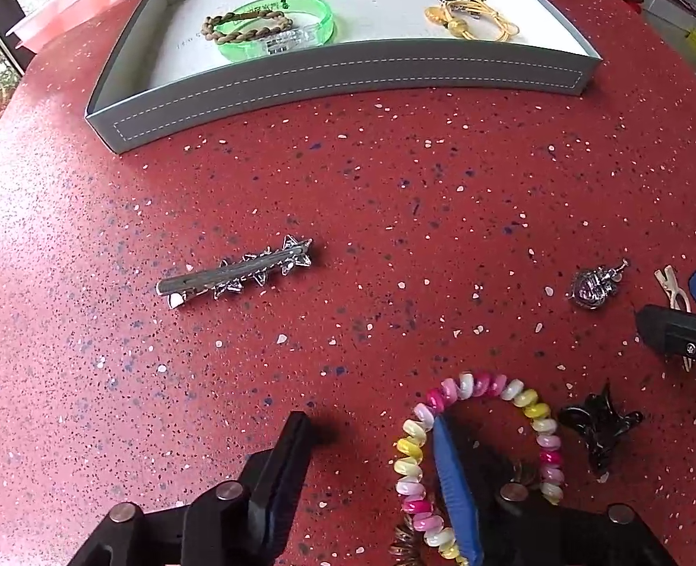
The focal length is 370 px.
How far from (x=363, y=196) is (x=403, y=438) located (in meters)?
0.100

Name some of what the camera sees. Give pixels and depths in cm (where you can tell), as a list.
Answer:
- green bangle (309, 19)
- pastel spiral hair tie (488, 385)
- grey tray (344, 83): 17.1 cm
- braided bracelet (243, 23)
- silver star barrette (238, 275): 13.6 cm

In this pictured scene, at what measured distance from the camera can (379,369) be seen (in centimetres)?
13.1

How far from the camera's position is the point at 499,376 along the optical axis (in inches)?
4.97

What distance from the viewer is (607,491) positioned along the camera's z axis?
10.8 cm

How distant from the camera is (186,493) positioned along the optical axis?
0.375 ft

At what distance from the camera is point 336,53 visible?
15.0cm

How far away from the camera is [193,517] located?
6.1cm

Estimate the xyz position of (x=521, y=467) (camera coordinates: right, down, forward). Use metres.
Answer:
(0.066, 0.069, 0.115)

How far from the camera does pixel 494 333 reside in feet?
0.440

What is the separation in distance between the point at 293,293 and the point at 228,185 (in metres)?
0.063

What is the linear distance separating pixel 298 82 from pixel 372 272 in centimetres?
10.5

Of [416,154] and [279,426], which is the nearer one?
[279,426]

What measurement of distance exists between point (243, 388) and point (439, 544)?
9.1 centimetres

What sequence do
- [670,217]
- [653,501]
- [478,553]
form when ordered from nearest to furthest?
[478,553]
[653,501]
[670,217]

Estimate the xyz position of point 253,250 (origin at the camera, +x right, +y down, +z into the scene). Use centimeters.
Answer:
(-3.9, -1.4, 14.8)

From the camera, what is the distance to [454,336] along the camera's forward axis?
13.4 centimetres

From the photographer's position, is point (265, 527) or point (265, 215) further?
point (265, 215)
